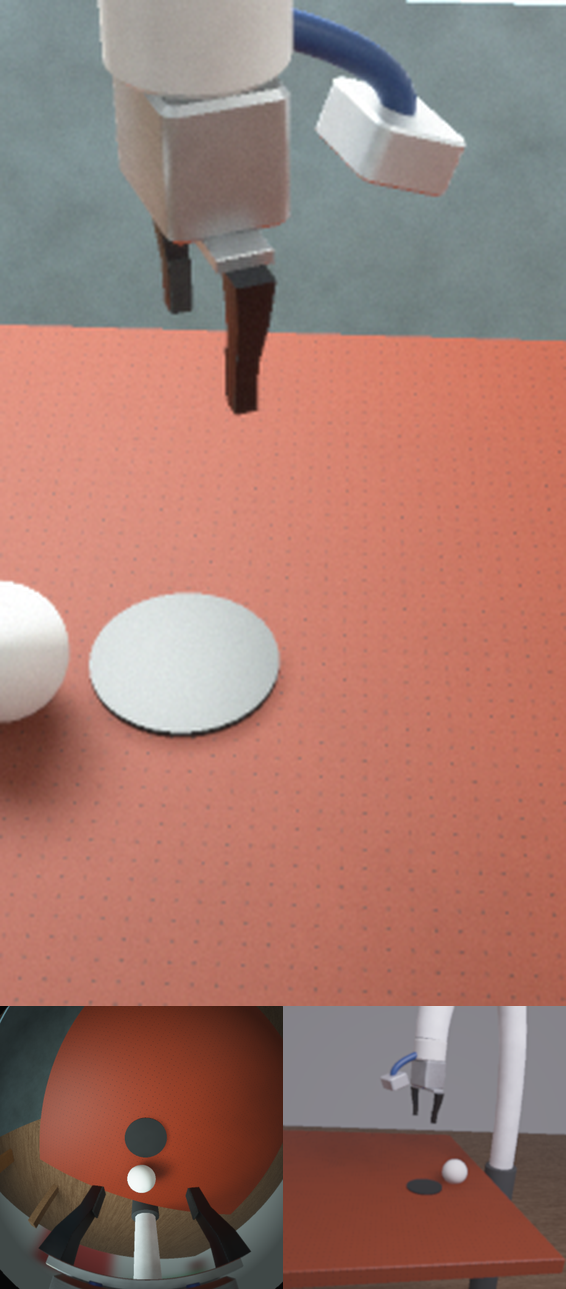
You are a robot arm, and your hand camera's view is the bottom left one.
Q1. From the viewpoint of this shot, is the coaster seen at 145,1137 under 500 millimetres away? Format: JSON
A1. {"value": true}

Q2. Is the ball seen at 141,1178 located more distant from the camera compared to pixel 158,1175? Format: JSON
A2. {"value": false}

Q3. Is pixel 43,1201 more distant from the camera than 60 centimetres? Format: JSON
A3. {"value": true}

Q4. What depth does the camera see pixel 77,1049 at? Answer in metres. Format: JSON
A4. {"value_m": 0.168}

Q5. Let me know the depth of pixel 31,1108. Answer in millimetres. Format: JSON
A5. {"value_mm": 376}

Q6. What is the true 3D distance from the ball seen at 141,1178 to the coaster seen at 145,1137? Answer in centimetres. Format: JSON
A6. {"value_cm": 8.3}

